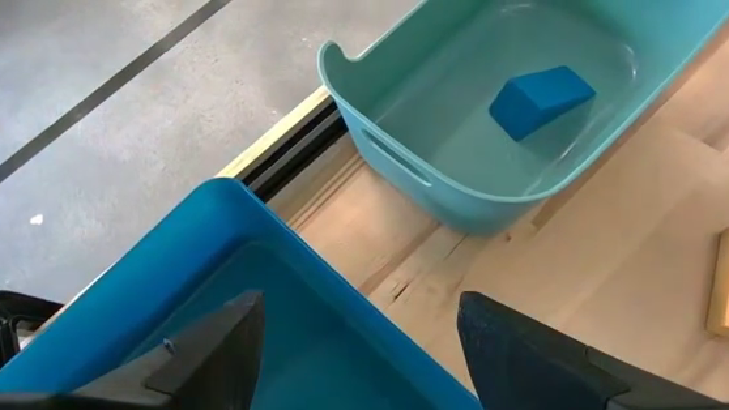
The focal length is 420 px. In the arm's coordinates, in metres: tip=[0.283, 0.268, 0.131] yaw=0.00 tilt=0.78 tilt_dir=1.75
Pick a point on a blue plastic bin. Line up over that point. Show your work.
Blue plastic bin: at (367, 406)
Going straight down, the gripper lands at: (393, 373)
Gap right in the image ~ -0.016 m
Gap up in the image ~ -0.017 m
Image right, in the arm's axes = (cos(yaw), sin(yaw)) = (cos(0.00), sin(0.00)) = (1.000, 0.000)
Image up, in the arm's axes = (-sin(yaw), cos(yaw)) = (0.000, 1.000)
Move = gap right * image right + gap up * image up = -0.016 * (1.000, 0.000) + (-0.017) * (0.000, 1.000) = (-0.016, -0.017) m
Target = tip + move = (0.283, 0.268) + (-0.016, -0.017) = (0.267, 0.251) m
Length of the move = sqrt((-0.016)**2 + (-0.017)**2) = 0.023 m
Already lined up (within 0.02 m)? 0.023 >= 0.02, so no
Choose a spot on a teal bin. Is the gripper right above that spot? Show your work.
Teal bin: at (413, 92)
Going straight down, the gripper lands at: (393, 373)
Gap right in the image ~ 0.024 m
Gap up in the image ~ 0.187 m
Image right, in the arm's axes = (cos(yaw), sin(yaw)) = (cos(0.00), sin(0.00)) = (1.000, 0.000)
Image up, in the arm's axes = (-sin(yaw), cos(yaw)) = (0.000, 1.000)
Move = gap right * image right + gap up * image up = 0.024 * (1.000, 0.000) + 0.187 * (0.000, 1.000) = (0.024, 0.187) m
Target = tip + move = (0.283, 0.268) + (0.024, 0.187) = (0.307, 0.455) m
Length of the move = sqrt(0.024**2 + 0.187**2) = 0.189 m
Lined up (within 0.02 m)? 0.189 >= 0.02, so no
